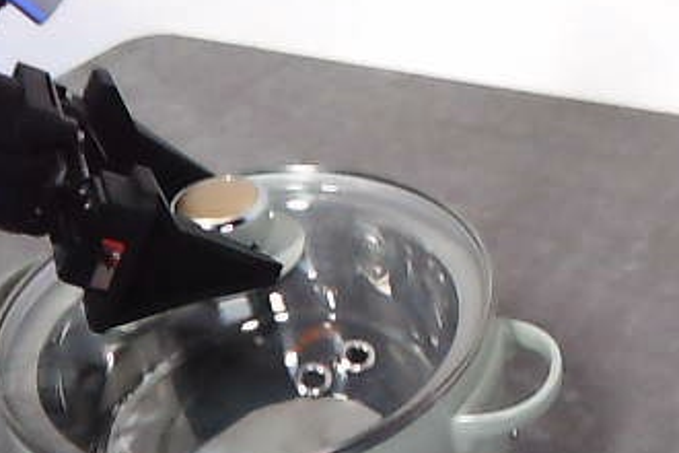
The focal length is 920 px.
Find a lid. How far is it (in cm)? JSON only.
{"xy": [258, 384], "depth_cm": 54.9}
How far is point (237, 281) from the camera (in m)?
0.40
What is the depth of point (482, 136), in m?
0.82
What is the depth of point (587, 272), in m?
0.66
